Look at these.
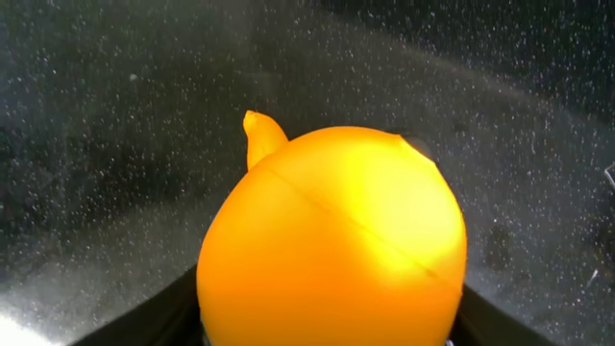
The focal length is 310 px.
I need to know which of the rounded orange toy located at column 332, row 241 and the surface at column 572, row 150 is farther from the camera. surface at column 572, row 150
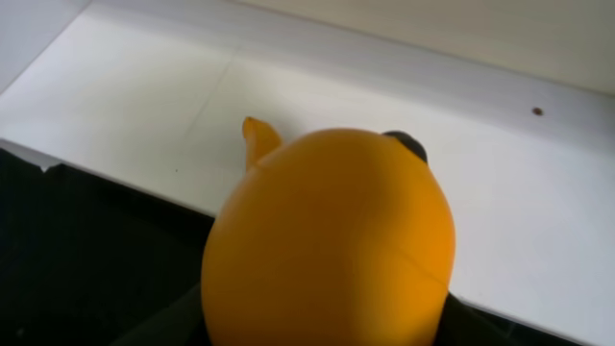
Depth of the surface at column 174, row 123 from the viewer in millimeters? 231
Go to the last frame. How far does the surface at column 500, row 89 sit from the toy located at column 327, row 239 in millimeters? 257
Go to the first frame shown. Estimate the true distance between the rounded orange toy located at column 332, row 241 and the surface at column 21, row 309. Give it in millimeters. 231
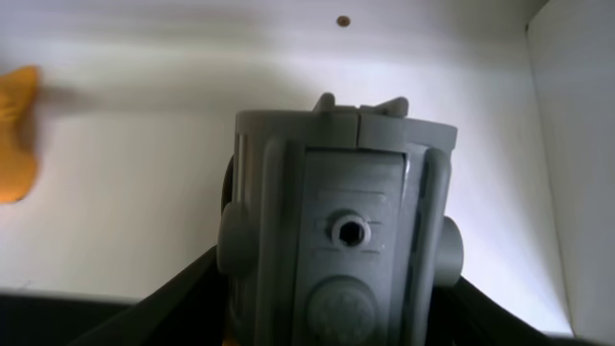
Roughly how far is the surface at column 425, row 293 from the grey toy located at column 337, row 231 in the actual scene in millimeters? 24
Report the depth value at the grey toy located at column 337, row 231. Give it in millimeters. 62
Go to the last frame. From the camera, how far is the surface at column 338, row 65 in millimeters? 169
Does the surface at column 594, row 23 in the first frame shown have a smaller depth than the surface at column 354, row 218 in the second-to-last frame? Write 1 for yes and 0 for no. 0
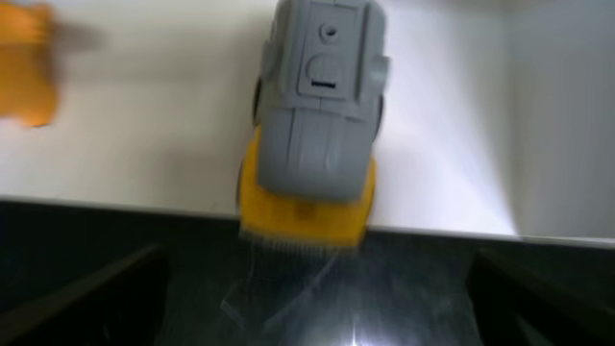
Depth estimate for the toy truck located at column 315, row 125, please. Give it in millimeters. 102
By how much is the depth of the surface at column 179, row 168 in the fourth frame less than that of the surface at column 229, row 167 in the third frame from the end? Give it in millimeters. 50
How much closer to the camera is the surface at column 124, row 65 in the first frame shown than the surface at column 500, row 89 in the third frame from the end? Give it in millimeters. 50
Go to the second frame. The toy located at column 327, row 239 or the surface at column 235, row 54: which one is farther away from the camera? surface at column 235, row 54
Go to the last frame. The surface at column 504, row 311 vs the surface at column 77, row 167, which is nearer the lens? surface at column 504, row 311
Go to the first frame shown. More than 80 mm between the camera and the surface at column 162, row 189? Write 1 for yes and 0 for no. 1
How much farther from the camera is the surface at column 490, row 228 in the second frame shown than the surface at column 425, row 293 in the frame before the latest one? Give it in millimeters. 135
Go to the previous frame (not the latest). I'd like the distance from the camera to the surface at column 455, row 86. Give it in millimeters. 170
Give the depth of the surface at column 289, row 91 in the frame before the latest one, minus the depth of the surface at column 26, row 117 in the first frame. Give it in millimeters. -35
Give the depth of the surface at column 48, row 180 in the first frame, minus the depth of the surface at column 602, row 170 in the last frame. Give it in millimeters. 66
